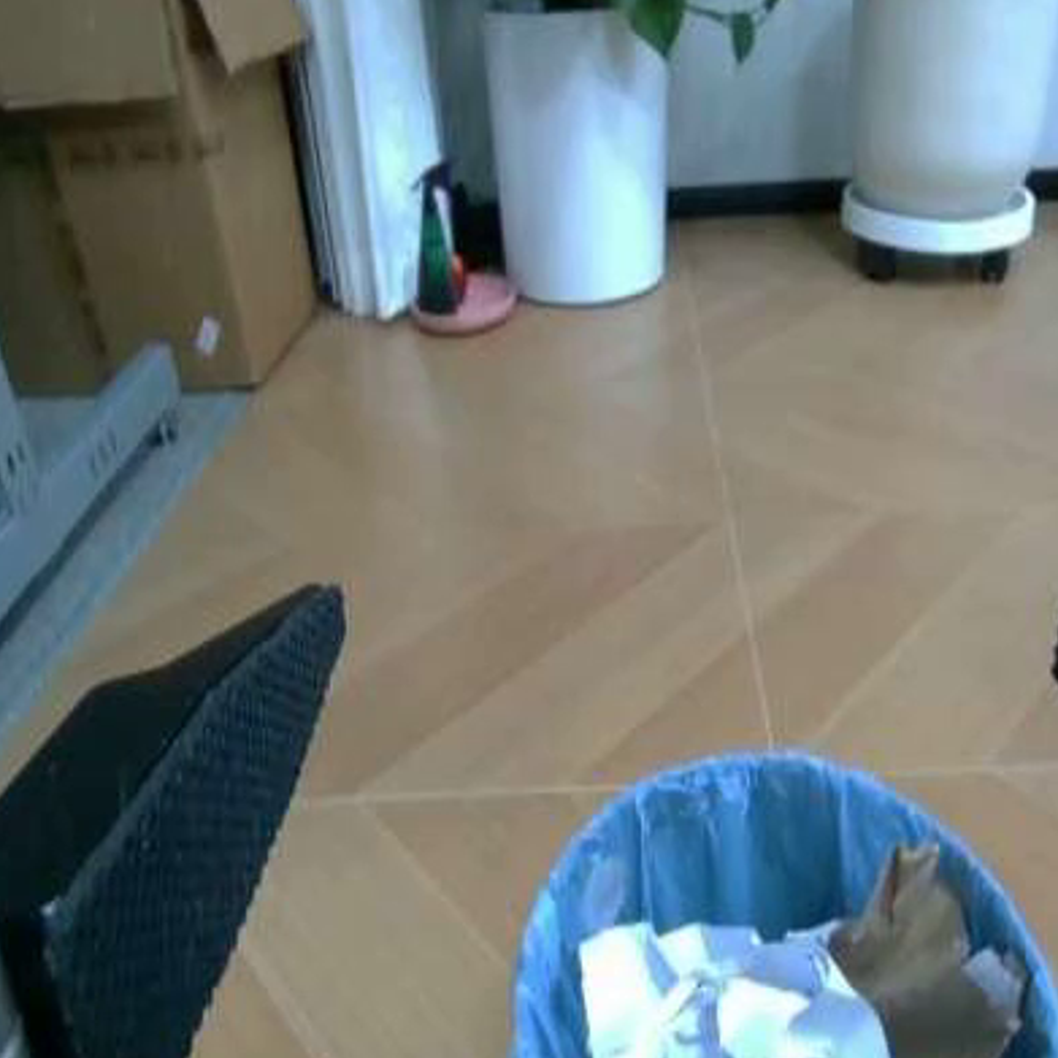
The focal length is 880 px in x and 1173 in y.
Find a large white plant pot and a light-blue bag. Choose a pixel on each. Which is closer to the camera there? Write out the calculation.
Large white plant pot: at (577, 85), depth ≈ 162.1 cm
Light-blue bag: at (772, 842), depth ≈ 48.7 cm
Depths: 48.7 < 162.1
Closer: light-blue bag
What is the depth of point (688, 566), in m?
1.109
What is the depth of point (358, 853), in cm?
80.7
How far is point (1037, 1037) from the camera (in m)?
0.364
